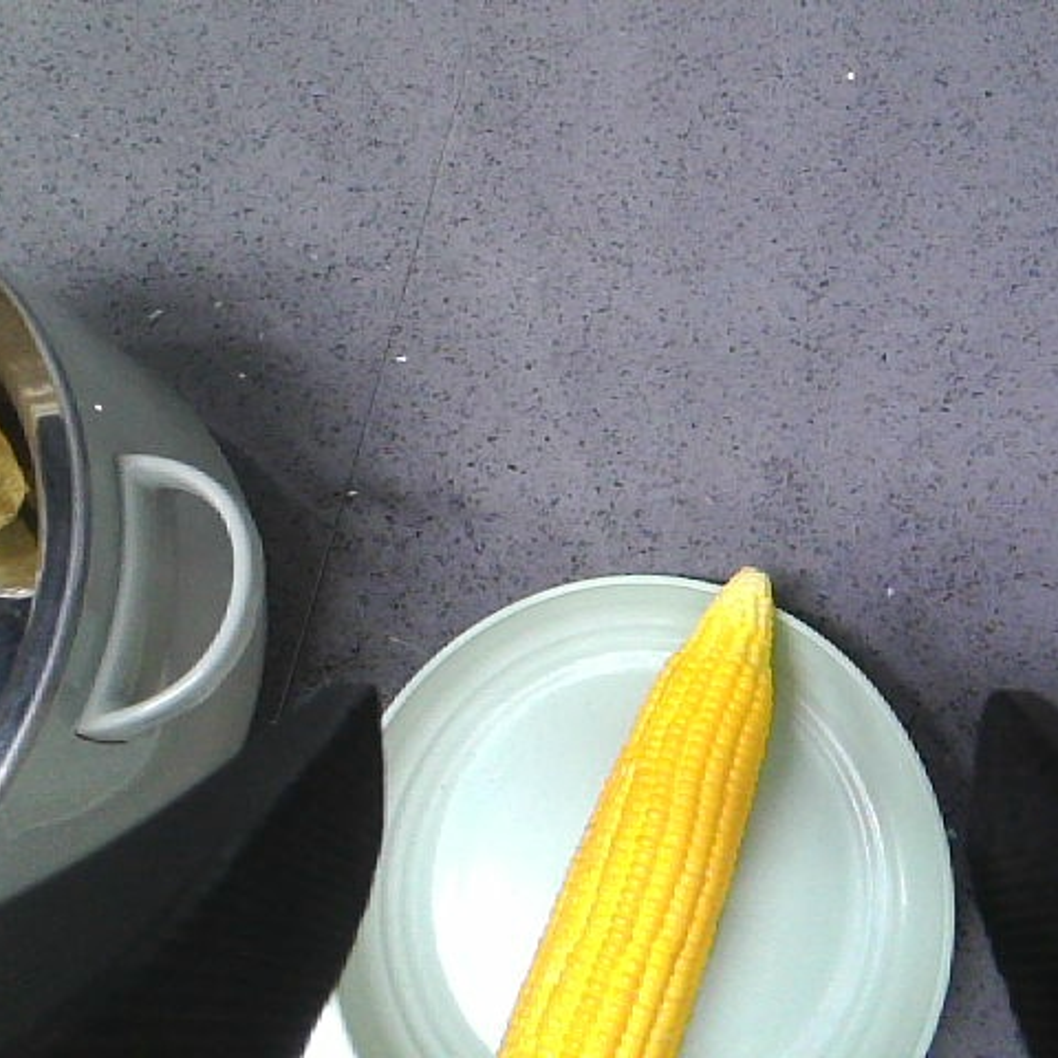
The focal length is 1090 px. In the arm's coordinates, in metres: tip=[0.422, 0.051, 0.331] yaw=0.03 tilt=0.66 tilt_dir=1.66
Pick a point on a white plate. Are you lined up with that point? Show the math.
White plate: pixel (503, 737)
Where the gripper would land if lowered straight down: (698, 796)
Offset right in the picture ≈ -0.067 m
Offset up in the picture ≈ 0.019 m
Picture right, in the arm's axes = (cos(yaw), sin(yaw)) = (cos(0.03), sin(0.03)) = (1.000, 0.030)
Picture up, in the arm's axes = (-sin(yaw), cos(yaw)) = (-0.030, 1.000)
Move = offset right * picture right + offset up * picture up = -0.067 * (1.000, 0.030) + 0.019 * (-0.030, 1.000) = (-0.068, 0.017) m
Goal = tip + move = (0.422, 0.051) + (-0.068, 0.017) = (0.354, 0.068) m
Length of the move = sqrt((-0.068)^2 + 0.017^2) = 0.070 m
Lined up (within 0.02 m)? 0.070 >= 0.02, so no
